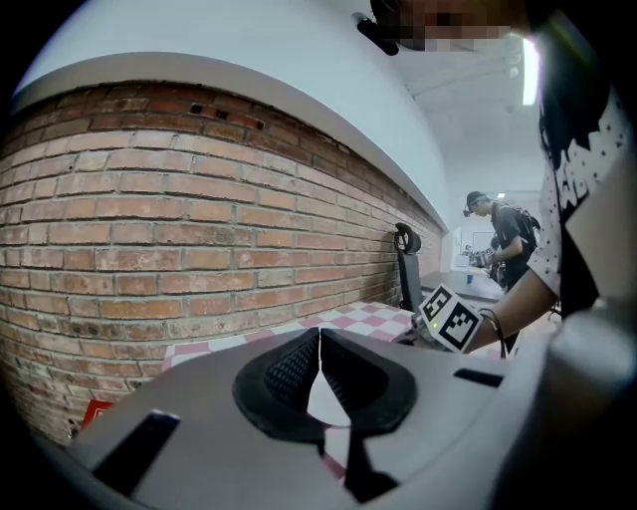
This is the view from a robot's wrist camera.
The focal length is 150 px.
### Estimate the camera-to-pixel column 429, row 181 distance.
Approx. 1.075 m.

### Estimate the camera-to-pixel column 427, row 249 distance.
Approx. 1.528 m.

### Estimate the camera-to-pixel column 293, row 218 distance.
Approx. 0.469 m.

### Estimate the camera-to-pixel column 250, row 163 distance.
Approx. 0.371 m.

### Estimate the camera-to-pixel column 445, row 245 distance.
Approx. 2.187 m.

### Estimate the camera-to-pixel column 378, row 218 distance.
Approx. 0.786 m.

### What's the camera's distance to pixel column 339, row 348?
Approx. 0.083 m.

